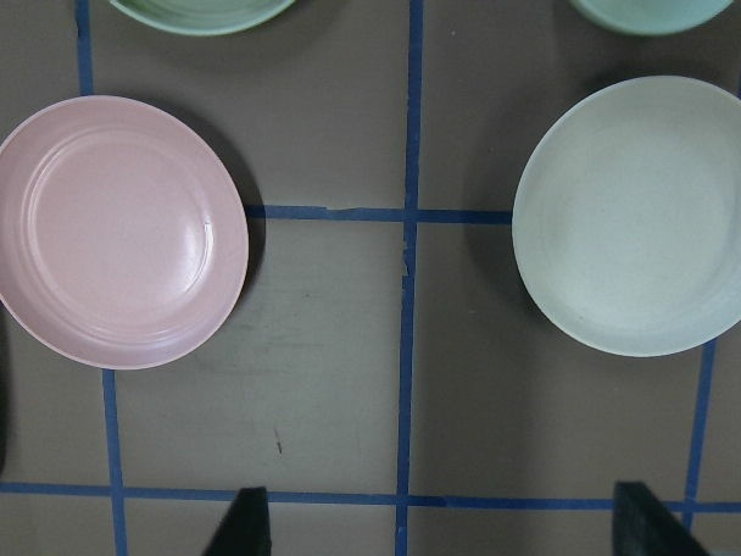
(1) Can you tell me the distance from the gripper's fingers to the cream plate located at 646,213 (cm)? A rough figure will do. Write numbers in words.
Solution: thirty-four centimetres
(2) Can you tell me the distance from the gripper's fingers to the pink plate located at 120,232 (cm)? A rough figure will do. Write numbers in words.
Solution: thirty-seven centimetres
